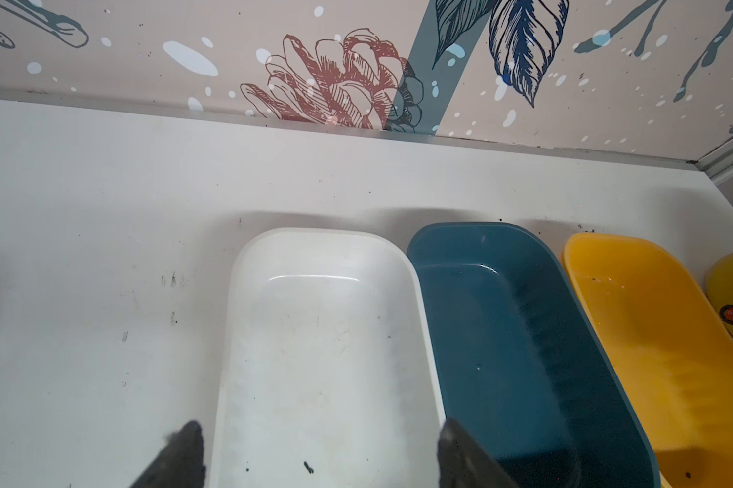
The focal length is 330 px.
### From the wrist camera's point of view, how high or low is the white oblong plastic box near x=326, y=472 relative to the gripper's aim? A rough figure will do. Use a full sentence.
To bring the jaws onto the white oblong plastic box near x=326, y=472 vertically in the wrist view, the gripper should travel 0.19 m down.

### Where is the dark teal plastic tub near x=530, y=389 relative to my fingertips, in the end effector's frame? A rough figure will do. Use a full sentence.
It's 0.21 m right, 0.18 m down and 0.17 m forward in the gripper's frame.

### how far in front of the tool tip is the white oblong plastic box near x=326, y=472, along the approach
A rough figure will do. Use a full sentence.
Ignoring sideways offset, the white oblong plastic box near x=326, y=472 is ahead of the fingertips along the tool axis by 0.10 m.

